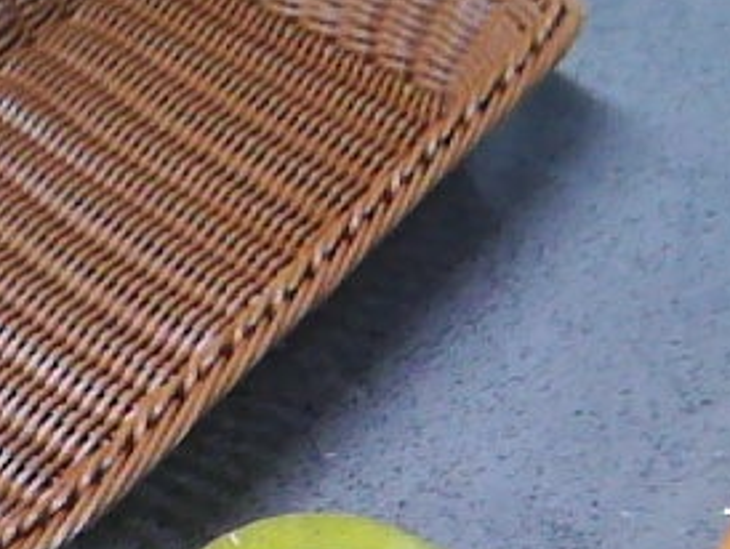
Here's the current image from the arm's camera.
- Point (456, 89) and point (699, 502): which one is nearer to the camera? Tell me briefly.
- Between point (699, 502) and point (456, 89), the nearer to the camera turns out to be point (699, 502).
- Point (643, 355) is how far from point (70, 139) in centimetres? Tell me briefly.
- The real-world distance between point (70, 139) and point (643, 355) is approximately 24.0 centimeters.
- Any idea how far point (456, 89) is from point (672, 497) in centimetres? Tell me briefly.
- The real-world distance between point (456, 89) and point (672, 497) is approximately 19.3 centimeters.
- How far away from the viewer does point (606, 323) sit in centimetres? Tell me briefly.
- Measured from the camera, point (606, 323) is 50.3 centimeters away.
